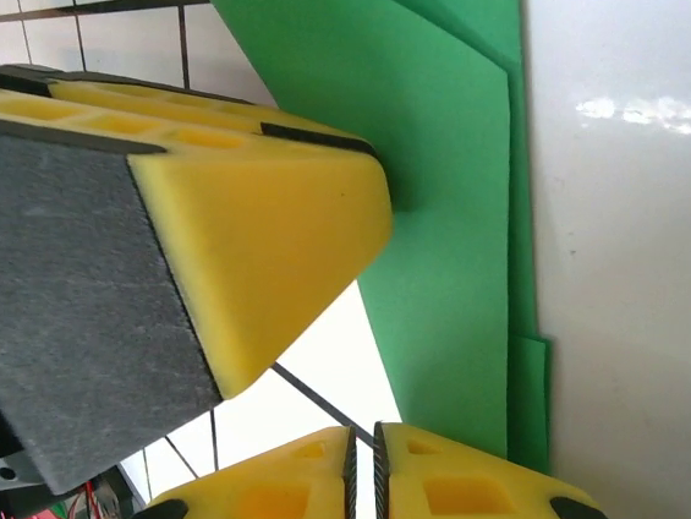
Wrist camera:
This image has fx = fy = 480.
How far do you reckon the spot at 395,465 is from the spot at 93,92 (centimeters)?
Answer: Looks like 9 centimeters.
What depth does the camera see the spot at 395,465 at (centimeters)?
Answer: Its depth is about 7 centimeters.
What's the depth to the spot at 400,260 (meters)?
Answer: About 0.09 meters.
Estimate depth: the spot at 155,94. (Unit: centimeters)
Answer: It's about 10 centimeters away.
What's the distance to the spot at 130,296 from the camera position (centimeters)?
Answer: Maybe 6 centimeters.
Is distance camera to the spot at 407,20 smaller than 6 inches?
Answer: Yes.
